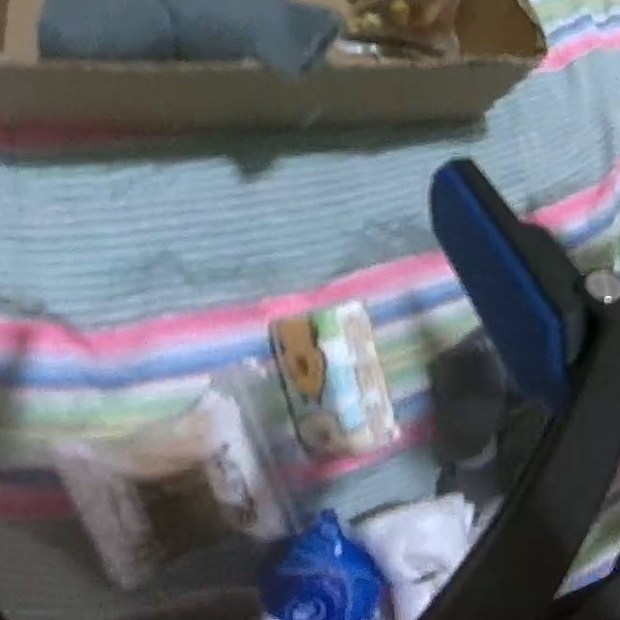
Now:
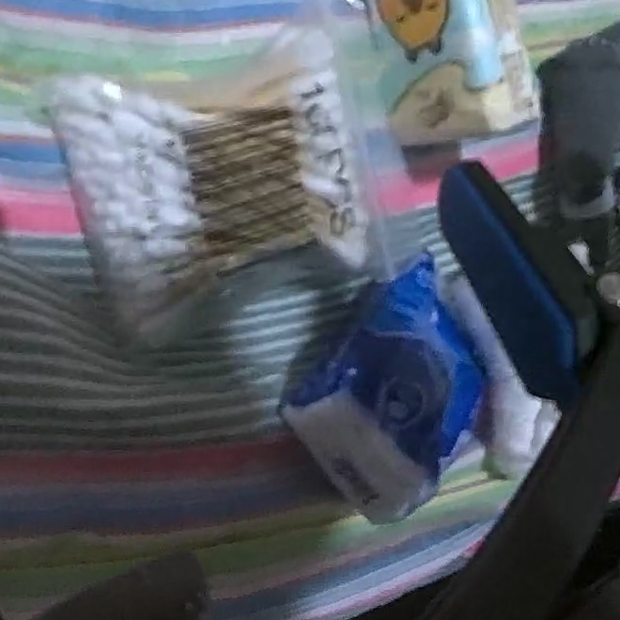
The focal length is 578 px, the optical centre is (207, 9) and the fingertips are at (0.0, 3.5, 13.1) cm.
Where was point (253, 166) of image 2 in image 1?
[182, 497]
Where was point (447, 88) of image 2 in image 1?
[327, 427]
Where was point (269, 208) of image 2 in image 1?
[195, 518]
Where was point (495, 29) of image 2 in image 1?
[360, 391]
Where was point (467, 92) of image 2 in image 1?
[338, 433]
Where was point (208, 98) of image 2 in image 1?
[151, 459]
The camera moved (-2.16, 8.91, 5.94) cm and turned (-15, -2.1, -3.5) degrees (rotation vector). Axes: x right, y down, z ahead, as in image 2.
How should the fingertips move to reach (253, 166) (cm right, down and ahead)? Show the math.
In image 1: (182, 497)
Lens distortion: too large to triangulate
Depth by eye ≈ 12.6 cm
Right of the camera = (x - centre x) × depth / focal length = (253 - 207) × 12.6 / 578 = 1.0 cm
Down from the camera = (y - centre y) × depth / focal length = (166 - 9) × 12.6 / 578 = 3.4 cm
From the fingertips = (right, down, depth) - fingertips = (1.0, 3.4, 12.6) - (0.0, 3.5, 13.1) = (1.0, -0.1, -0.5) cm
If I closed now, would that point be between the fingertips? yes
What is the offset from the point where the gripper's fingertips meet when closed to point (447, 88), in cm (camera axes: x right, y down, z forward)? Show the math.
In image 1: (327, 427)
Lens distortion: too large to triangulate
Depth by eye ≈ 14.8 cm
Right of the camera ≈ 6.6 cm
Down from the camera ≈ 2.2 cm
From the fingertips = (right, down, depth) - fingertips = (6.6, 2.2, 14.8) - (0.0, 3.5, 13.1) = (6.6, -1.3, 1.7) cm
If I closed now, would that point be between the fingertips? no
